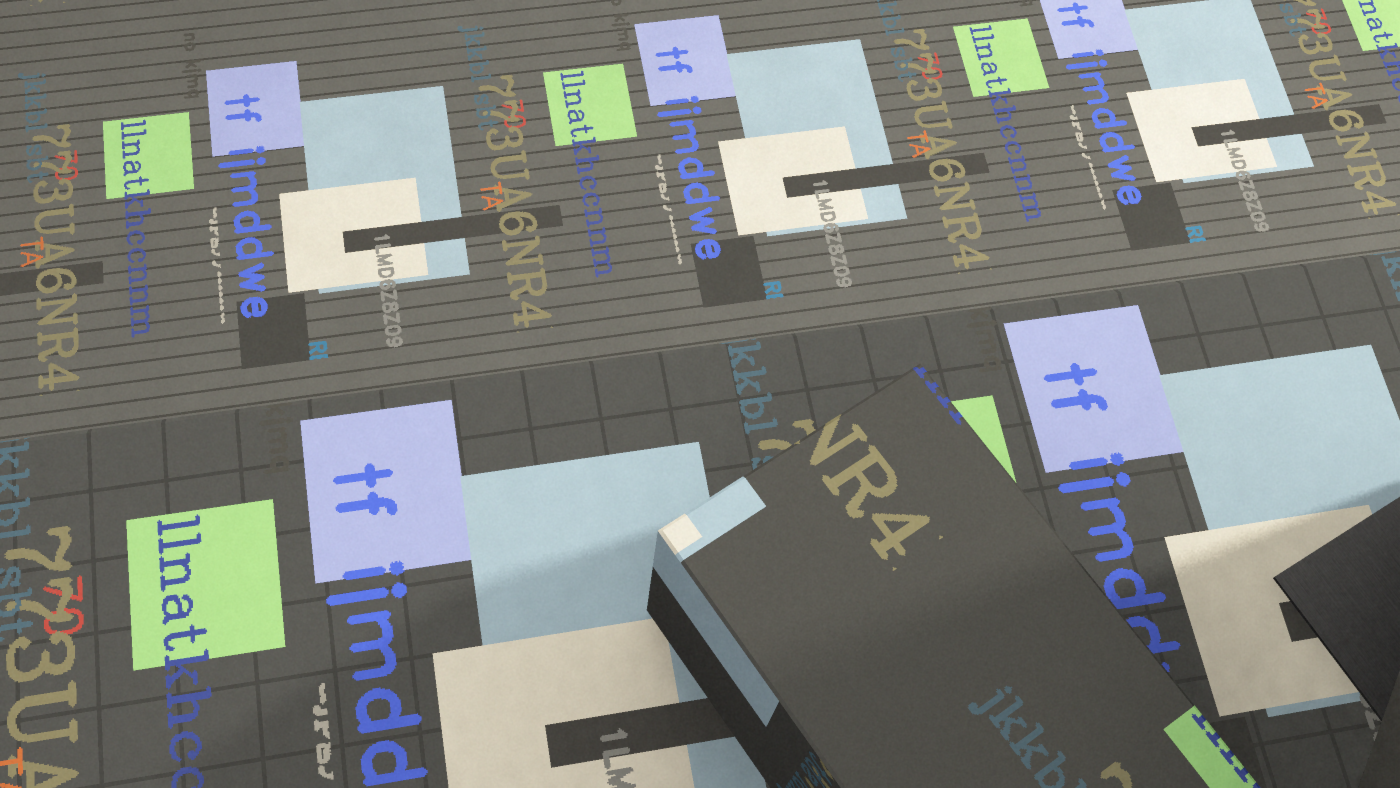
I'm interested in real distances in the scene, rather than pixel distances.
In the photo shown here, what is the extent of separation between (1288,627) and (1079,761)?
0.118 m

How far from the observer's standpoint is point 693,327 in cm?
120.9

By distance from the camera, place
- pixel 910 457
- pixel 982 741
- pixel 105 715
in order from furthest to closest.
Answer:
pixel 105 715, pixel 910 457, pixel 982 741

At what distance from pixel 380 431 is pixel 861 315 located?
80.7 centimetres

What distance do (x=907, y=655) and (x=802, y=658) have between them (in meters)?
0.024

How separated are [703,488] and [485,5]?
0.947 metres

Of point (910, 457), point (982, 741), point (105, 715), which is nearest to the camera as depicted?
point (982, 741)

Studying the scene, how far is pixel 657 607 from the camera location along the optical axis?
416 millimetres

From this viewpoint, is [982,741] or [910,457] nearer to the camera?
[982,741]

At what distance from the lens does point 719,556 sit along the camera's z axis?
368mm

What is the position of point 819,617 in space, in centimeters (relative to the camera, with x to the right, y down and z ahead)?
(2.7, 5.0, 36.3)

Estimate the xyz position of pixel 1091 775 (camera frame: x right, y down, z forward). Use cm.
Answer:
(8.6, 8.4, 35.3)

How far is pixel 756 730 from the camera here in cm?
39.2

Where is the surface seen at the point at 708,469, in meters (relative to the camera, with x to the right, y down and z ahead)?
(0.002, 0.021, 0.449)

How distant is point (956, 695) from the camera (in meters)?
0.358

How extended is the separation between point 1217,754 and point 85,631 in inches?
11.10

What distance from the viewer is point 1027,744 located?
0.355 meters

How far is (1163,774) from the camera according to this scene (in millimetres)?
355

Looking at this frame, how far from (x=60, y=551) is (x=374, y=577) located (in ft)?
0.272

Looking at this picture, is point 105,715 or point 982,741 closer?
point 982,741

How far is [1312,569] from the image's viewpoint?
448 millimetres

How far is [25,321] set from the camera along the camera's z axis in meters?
1.173

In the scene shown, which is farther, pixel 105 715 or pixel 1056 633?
pixel 105 715
